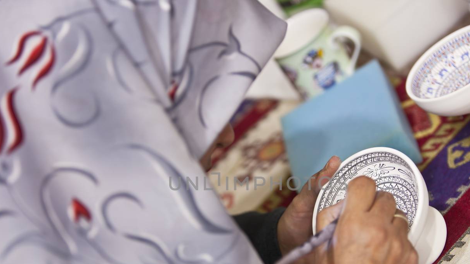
**How far is the white ceramic mug from where the picture was taken?
1) 235 mm
2) 115 mm
3) 975 mm
4) 478 mm**
3

**the depth at the blue and white decorated bowl seen at (464,69)?
1) 784 mm
2) 385 mm**
1

**The point at (136,164) — depth?
1) 608 mm
2) 299 mm
3) 147 mm
4) 1237 mm**
1

**Which one is deeper in the image, the bowl pedestal foot seen at (431,239) or the blue sponge?
1) the bowl pedestal foot
2) the blue sponge**
2

**What distance is there between the white ceramic mug seen at (316,52) and the footed ceramic bowl seen at (401,189)?
1) 199 mm
2) 304 mm**
2

**Could you work out the distance between the bowl pedestal foot seen at (431,239) and the blue and white decorated bowl seen at (464,69)?
1) 295 mm
2) 182 mm
3) 477 mm
4) 113 mm**
2

**Of the footed ceramic bowl seen at (401,189) and the point at (37,154), which lies nearer to the camera?
1) the point at (37,154)
2) the footed ceramic bowl seen at (401,189)**
1

